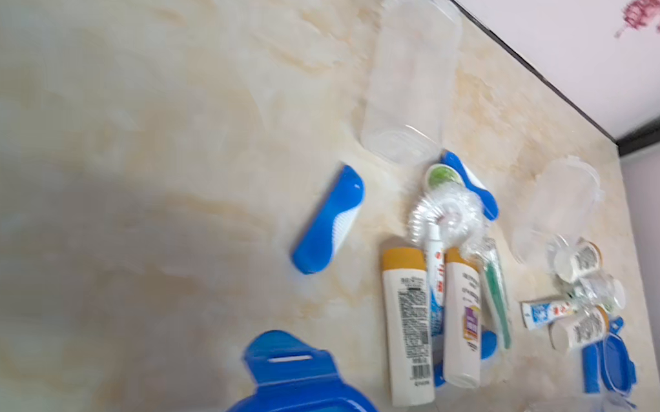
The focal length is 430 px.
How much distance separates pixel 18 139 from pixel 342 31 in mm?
271

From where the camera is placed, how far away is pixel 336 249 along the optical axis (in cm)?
35.1

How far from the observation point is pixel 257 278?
12.46 inches

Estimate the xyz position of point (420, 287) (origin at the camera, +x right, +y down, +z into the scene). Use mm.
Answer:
(79, 65, 360)

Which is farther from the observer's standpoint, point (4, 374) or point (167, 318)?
point (167, 318)

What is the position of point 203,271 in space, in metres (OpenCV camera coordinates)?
(-0.077, 0.039, 0.299)

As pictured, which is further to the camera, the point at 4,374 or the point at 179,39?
the point at 179,39

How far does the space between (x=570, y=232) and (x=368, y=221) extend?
27.6 centimetres

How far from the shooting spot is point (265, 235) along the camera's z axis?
12.94 inches

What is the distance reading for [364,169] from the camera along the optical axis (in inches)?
15.69

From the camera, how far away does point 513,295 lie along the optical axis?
0.47 meters

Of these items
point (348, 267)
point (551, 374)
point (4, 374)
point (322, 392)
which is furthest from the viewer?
point (551, 374)

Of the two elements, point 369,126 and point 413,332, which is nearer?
point 413,332

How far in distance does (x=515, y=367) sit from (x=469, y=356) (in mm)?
127

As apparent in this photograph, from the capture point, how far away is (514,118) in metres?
0.58

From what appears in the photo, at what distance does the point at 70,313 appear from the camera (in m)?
0.26

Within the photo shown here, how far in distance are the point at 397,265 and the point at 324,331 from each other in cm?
7.9

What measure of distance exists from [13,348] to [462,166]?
387mm

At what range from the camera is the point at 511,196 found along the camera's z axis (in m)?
0.52

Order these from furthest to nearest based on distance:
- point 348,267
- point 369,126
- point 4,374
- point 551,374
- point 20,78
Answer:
point 551,374, point 369,126, point 348,267, point 20,78, point 4,374

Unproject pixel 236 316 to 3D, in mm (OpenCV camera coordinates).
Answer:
(-57, 68, 302)

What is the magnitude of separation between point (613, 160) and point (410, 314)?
0.65 m

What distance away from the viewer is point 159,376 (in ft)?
0.89
